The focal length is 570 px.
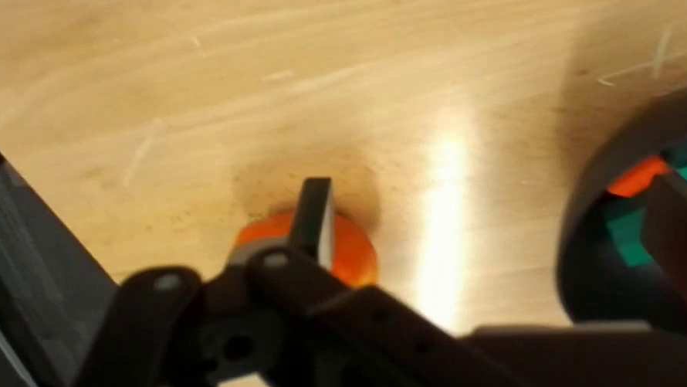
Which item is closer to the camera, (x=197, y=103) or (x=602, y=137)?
(x=602, y=137)

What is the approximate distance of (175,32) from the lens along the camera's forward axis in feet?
0.976

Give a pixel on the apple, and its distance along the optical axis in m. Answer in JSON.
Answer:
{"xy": [354, 246], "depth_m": 0.334}

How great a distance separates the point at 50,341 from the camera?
1932mm

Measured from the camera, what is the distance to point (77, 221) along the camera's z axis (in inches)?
15.87

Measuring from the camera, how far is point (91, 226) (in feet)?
1.325

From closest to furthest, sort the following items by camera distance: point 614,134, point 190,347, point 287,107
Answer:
point 190,347 → point 614,134 → point 287,107

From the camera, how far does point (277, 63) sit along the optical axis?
11.71 inches

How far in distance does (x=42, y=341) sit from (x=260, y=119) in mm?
1931

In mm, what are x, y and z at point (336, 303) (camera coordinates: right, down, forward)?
(-1, 18, 93)

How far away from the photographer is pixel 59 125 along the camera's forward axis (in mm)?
353

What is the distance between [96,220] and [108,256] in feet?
0.111

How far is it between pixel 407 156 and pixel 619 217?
0.120m

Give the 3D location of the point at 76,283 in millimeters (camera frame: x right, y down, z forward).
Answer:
(-758, 255, 1725)

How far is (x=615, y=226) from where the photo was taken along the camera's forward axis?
0.961 ft

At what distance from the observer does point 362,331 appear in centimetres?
8.6

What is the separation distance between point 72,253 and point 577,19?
1.645 metres

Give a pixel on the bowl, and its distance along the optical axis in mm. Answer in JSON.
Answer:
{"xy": [605, 151], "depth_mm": 268}

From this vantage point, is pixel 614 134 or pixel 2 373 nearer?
pixel 614 134
